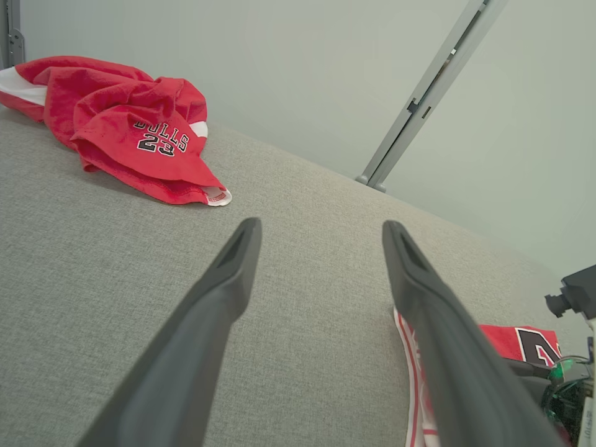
For this photo, is the spot at x=504, y=223 or the spot at x=570, y=323 closer to the camera? Answer: The spot at x=570, y=323
For this photo, is the spot at x=546, y=167 or the spot at x=372, y=395 closer to the camera? Answer: The spot at x=372, y=395
Depth estimate for the spot at x=320, y=146, please. Answer: Roughly 87.4 centimeters
